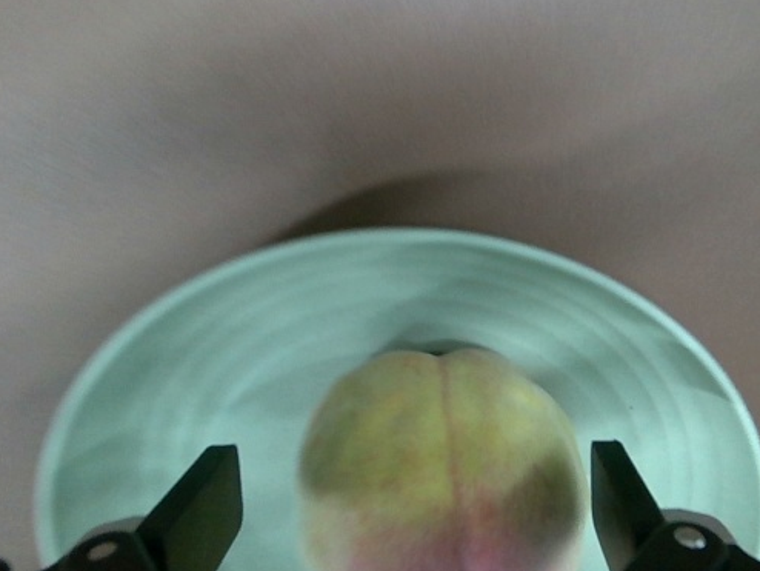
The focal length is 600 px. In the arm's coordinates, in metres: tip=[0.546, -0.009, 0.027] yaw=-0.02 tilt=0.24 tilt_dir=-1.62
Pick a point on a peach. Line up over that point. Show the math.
Peach: at (440, 476)
Where the gripper would land: (416, 456)
Error right in the picture ~ 0.008 m
Error up in the picture ~ 0.009 m, after correcting for the viewing angle (in raw pixels, the point is below the landing spot)
Picture right, in the arm's axes = (cos(yaw), sin(yaw)) = (cos(-0.02), sin(-0.02)) = (1.000, -0.020)
Picture up, in the arm's axes = (-sin(yaw), cos(yaw)) = (0.020, 1.000)
Move = error right * picture right + error up * picture up = 0.008 * (1.000, -0.020) + 0.009 * (0.020, 1.000) = (0.008, 0.009) m
Target = tip + move = (0.546, -0.009) + (0.008, 0.009) = (0.554, 0.000) m
Distance to move = sqrt(0.008**2 + 0.009**2) = 0.012 m
Lined up to begin with (within 0.02 m)? 0.012 < 0.02, so yes
